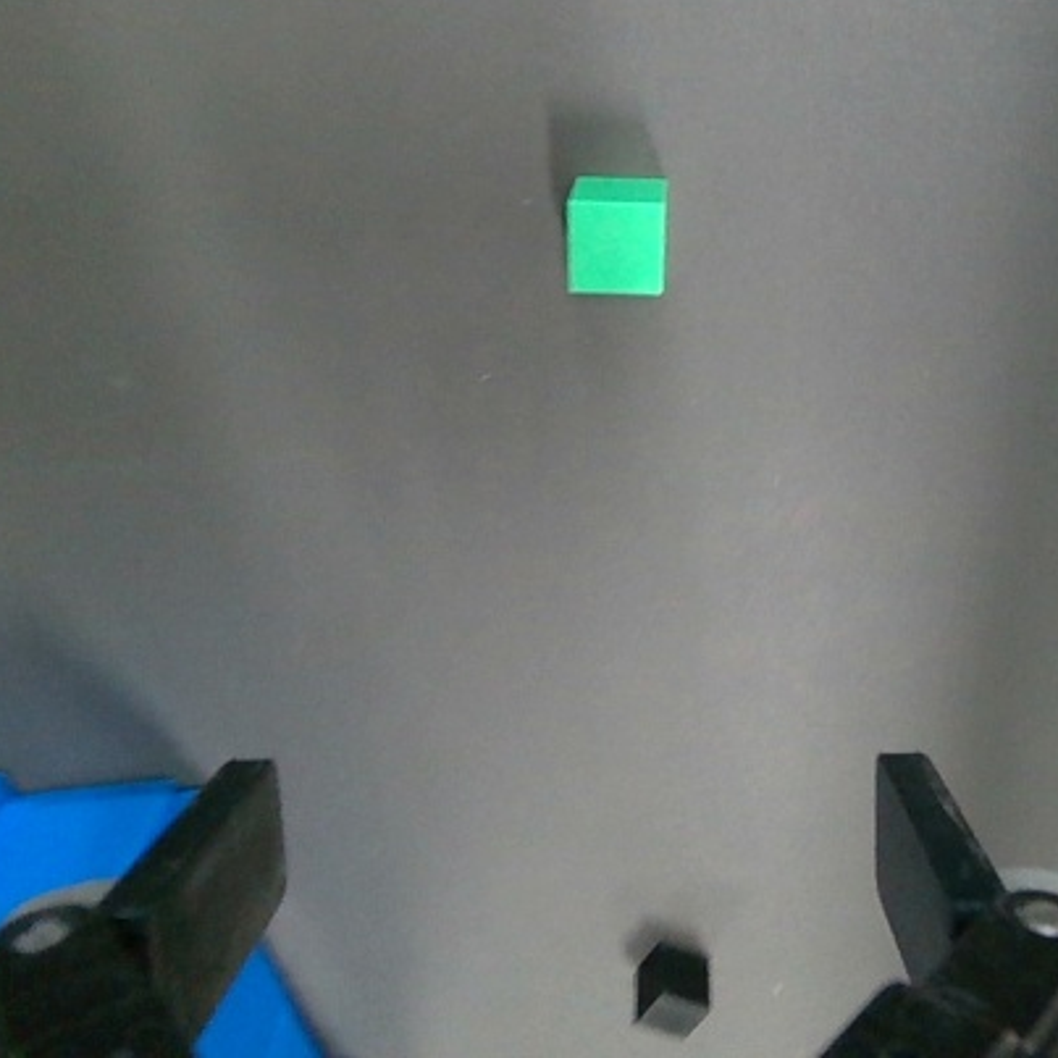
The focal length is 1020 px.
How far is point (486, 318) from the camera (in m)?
0.423
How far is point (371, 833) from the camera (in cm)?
57.5
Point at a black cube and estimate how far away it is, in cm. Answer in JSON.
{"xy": [670, 983], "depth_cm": 60.5}
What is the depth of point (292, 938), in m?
0.623
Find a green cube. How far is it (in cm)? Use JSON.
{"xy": [615, 234], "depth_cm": 37.1}
